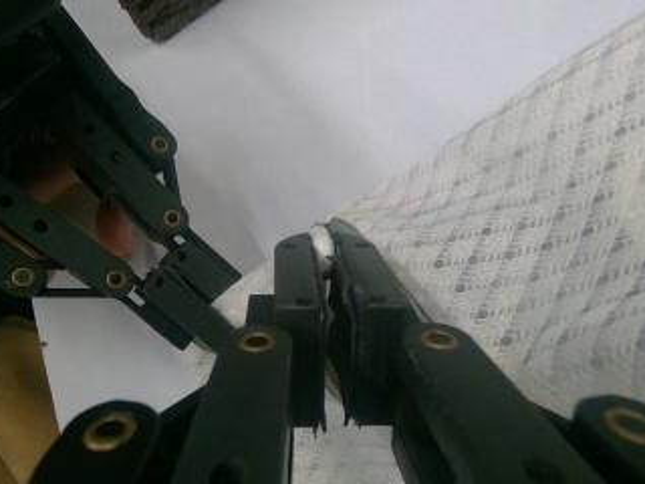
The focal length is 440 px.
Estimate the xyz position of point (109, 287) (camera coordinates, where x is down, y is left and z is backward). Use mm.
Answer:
(12, 58, -115)

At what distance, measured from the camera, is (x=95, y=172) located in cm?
12.2

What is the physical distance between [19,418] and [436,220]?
211mm

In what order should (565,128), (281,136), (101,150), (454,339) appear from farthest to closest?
(281,136) → (565,128) → (101,150) → (454,339)

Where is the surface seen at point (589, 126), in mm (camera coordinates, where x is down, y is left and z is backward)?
(-40, -91, -158)

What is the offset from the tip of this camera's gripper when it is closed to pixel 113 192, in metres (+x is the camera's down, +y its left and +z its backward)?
(-0.021, 0.060, -0.011)

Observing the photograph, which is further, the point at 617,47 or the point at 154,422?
the point at 617,47

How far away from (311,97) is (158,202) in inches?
3.89

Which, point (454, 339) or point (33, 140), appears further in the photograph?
point (33, 140)

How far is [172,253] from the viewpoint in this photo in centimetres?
12.8

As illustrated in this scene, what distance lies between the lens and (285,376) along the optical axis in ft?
0.197

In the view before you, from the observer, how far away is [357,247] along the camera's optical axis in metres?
0.100

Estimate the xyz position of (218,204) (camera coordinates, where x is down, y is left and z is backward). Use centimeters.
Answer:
(-1.6, 4.4, -18.4)

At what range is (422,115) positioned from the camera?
17.7 centimetres

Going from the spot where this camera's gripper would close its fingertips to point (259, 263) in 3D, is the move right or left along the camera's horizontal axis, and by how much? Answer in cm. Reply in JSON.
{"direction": "left", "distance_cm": 2.3}

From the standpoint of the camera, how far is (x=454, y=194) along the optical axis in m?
0.164

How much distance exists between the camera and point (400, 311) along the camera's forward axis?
0.076 meters

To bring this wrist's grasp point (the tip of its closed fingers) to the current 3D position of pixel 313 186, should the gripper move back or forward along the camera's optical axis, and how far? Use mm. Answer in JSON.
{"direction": "forward", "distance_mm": 63}

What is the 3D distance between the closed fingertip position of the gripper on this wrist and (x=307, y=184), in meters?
0.071

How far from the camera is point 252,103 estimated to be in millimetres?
204

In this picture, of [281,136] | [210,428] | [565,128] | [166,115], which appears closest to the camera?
[210,428]

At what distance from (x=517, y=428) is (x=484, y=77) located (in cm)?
15.6

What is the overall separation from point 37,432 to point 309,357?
194 mm

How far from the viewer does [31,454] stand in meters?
0.194

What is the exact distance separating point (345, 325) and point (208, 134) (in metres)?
0.147

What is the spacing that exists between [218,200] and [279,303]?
11.9 cm

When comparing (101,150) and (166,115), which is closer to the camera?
(101,150)
